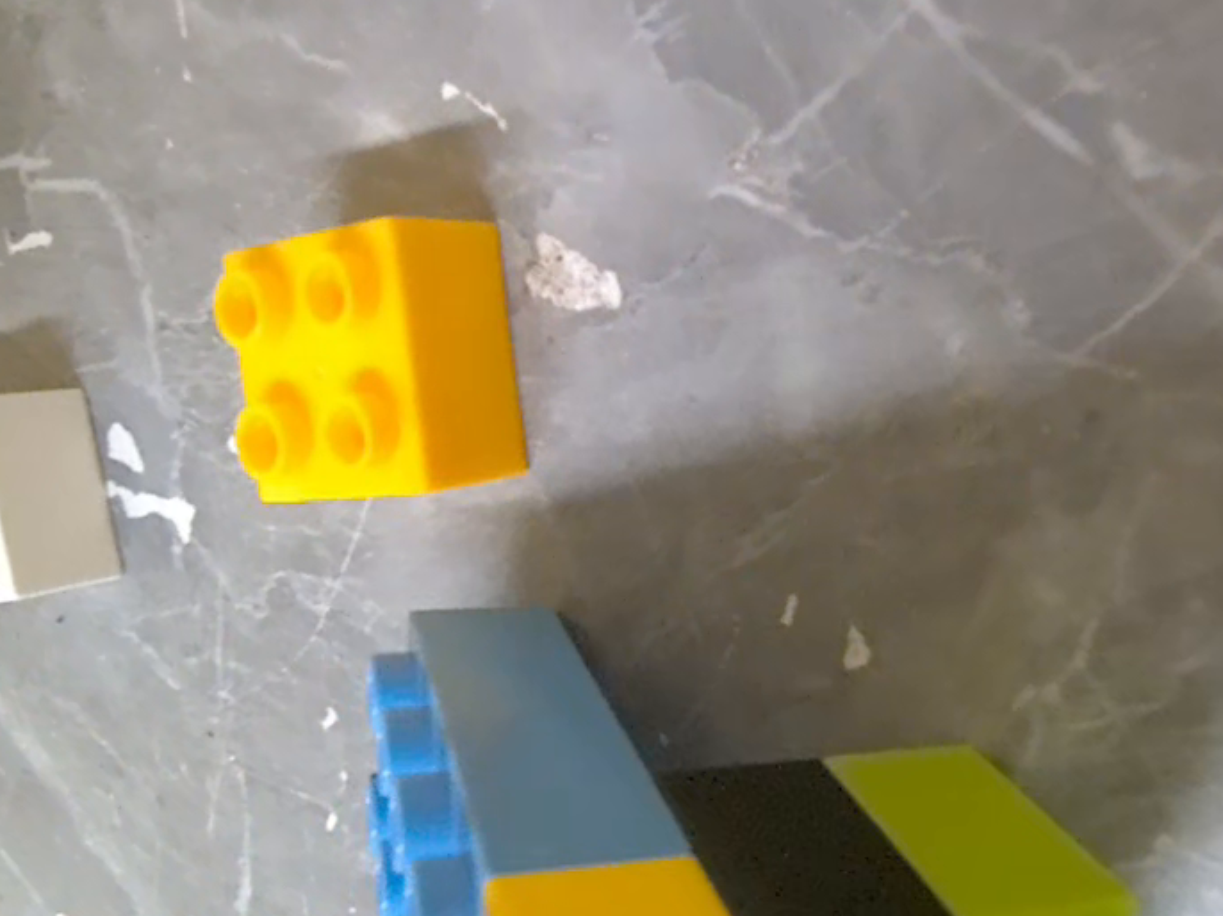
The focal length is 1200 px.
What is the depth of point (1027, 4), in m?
0.124
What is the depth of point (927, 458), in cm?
13.7
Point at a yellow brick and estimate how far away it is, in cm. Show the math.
Location: (362, 319)
Opposite edges: (243, 376), (509, 342)
Size in pixels = √((509 − 243)² + (376 − 342)²) = 268 px
Actual size ≈ 3.6 cm
Distance = focal length × actual size ÷ size in pixels = 1200 × 3.6 ÷ 268 = 16.1 cm
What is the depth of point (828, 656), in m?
0.148
